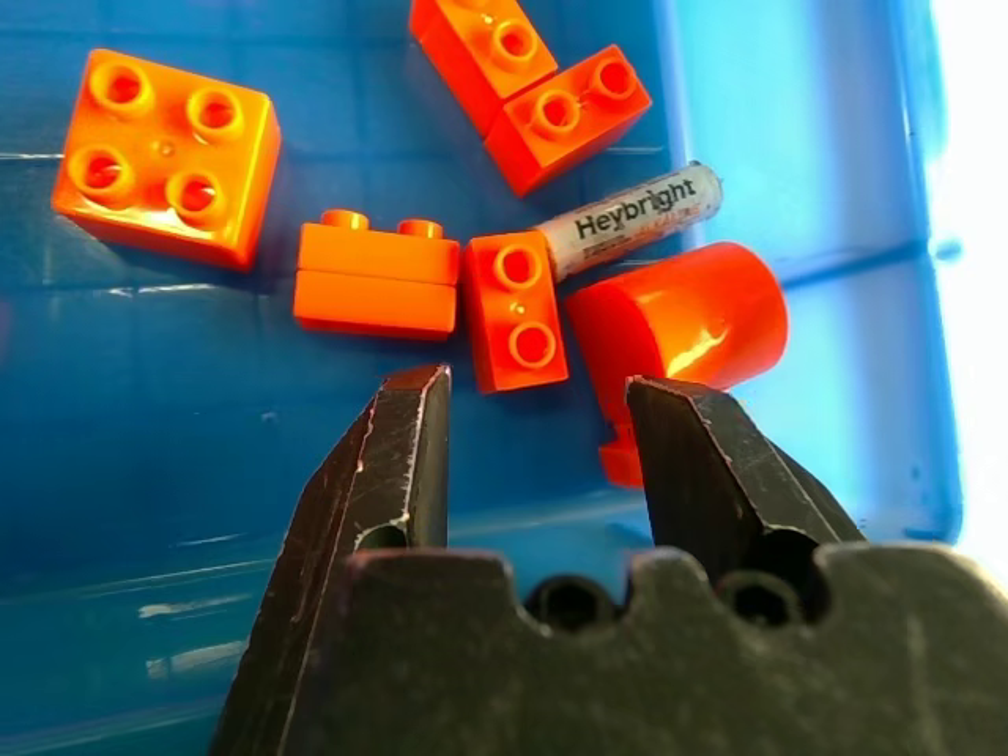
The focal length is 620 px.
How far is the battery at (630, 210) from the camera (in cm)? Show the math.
Actual span ≈ 1.3 cm
Edges: (622, 190), (644, 244)
Apparent span = sqrt((644 - 622)^2 + (244 - 190)^2) = 58 px
Distance from the camera = focal length * actual span / apparent span = 620 * 1.3 / 58 = 13.9 cm
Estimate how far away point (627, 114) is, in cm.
13.8
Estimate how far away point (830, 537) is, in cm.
6.6
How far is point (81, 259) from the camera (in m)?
0.125
